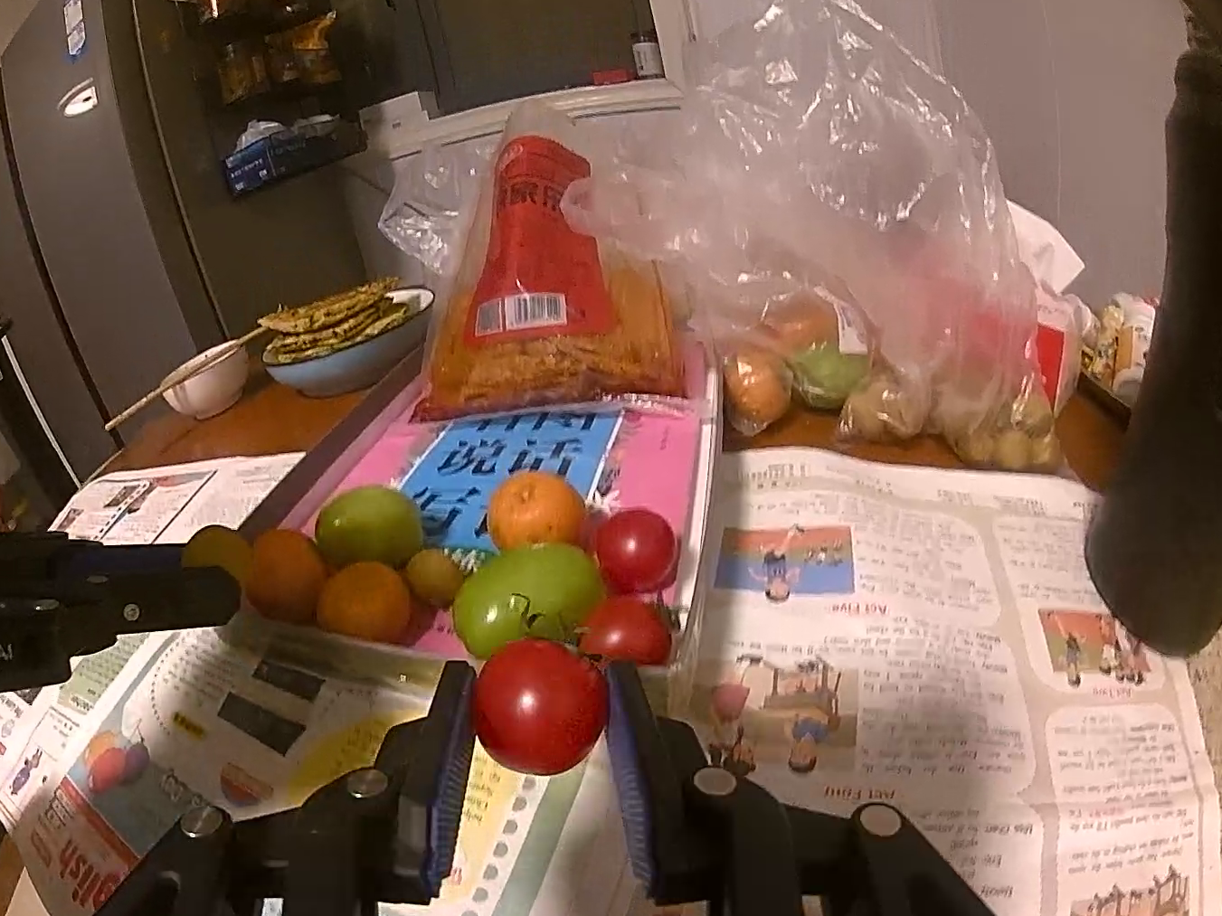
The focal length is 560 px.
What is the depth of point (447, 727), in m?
0.095
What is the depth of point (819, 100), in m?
0.206
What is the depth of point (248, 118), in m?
0.775
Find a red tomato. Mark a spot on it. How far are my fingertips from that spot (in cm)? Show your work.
Where the fingertips would meet: pixel (548, 686), depth ≈ 12.9 cm
Red tomato: pixel (541, 703), depth ≈ 10.6 cm
Forward = object depth − fingertip depth = 10.6 − 12.9 = -2.3 cm
Right of the fingertips ≈ -0.2 cm
Down from the fingertips ≈ -0.3 cm
Straight-line distance = √(forward² + right² + down²) = √((-2.3)² + (-0.2)² + (-0.3)²) = 2.3 cm
